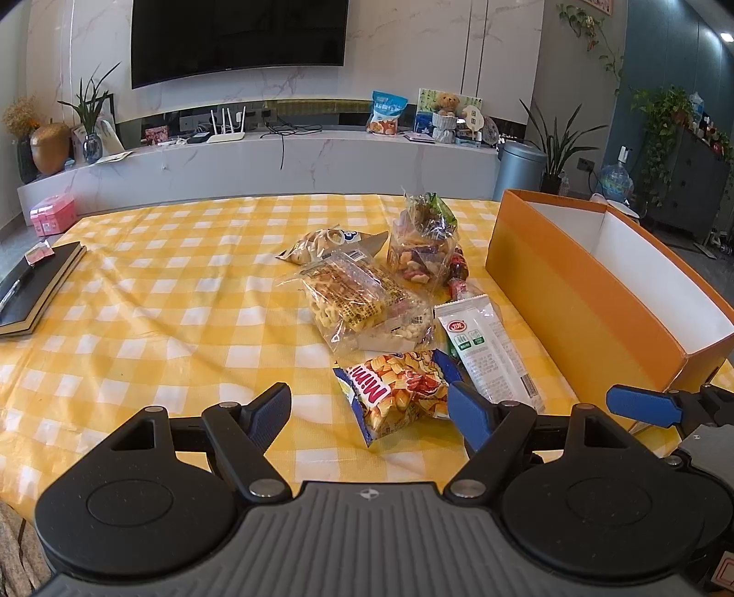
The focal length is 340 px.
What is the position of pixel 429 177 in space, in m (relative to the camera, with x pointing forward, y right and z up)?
(1.693, 0.314, 0.682)

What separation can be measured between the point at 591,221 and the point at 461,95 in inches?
64.42

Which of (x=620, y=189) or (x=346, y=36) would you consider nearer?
(x=346, y=36)

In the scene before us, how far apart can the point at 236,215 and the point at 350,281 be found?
1.046 feet

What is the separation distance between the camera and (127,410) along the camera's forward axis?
0.223 metres

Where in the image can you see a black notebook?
(32, 285)

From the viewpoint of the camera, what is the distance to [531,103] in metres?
1.666

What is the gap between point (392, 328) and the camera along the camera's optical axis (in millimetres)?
294

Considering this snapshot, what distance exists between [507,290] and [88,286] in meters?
0.545

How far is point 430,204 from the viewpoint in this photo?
34.4cm

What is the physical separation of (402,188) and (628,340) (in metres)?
1.636

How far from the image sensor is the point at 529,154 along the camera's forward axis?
4.764 feet

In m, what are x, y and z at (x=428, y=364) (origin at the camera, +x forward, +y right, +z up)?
(0.266, 0.047, -0.045)

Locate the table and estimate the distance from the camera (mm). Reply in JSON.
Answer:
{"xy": [184, 294], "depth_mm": 348}

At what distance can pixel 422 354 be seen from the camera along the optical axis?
27.3cm

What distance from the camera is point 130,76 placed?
1262mm

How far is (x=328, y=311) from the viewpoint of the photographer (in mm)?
284

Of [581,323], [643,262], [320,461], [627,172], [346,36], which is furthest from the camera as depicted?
[627,172]

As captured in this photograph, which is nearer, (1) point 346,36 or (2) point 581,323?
(2) point 581,323
